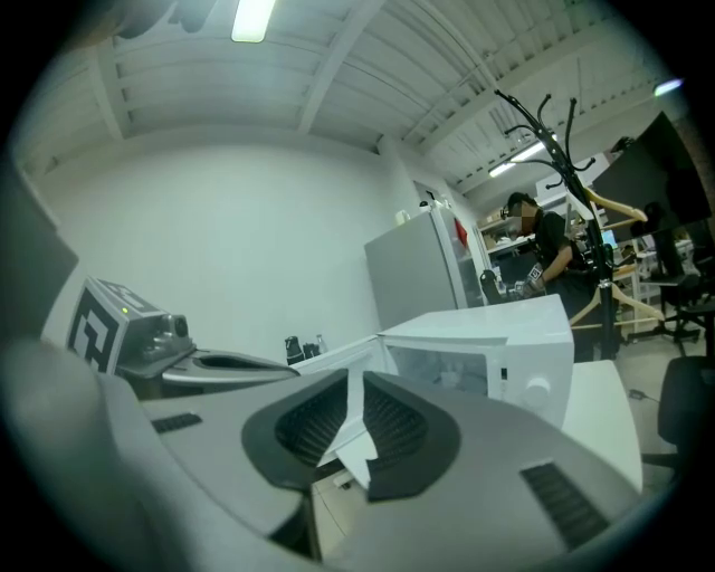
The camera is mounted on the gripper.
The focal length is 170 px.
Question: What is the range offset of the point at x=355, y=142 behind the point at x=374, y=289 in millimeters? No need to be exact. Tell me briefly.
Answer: I'd say 458 millimeters.

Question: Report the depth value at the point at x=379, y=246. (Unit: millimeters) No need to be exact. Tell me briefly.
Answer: About 1012 millimeters from the camera.

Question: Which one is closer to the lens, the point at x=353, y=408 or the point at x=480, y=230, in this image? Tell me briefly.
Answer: The point at x=353, y=408 is in front.

